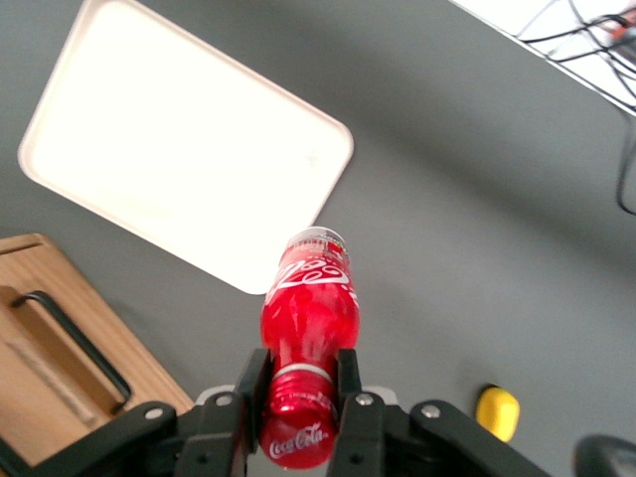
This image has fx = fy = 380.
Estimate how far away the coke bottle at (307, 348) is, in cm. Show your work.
Actual size ≈ 3.7 cm
Edge pixels: (267, 348), (354, 348)
Apparent size = 354 − 267 = 87 px
Distance = focal length × actual size / apparent size = 380 × 3.7 / 87 = 16.2 cm
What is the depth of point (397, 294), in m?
0.57
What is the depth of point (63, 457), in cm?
8.6
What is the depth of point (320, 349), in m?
0.15
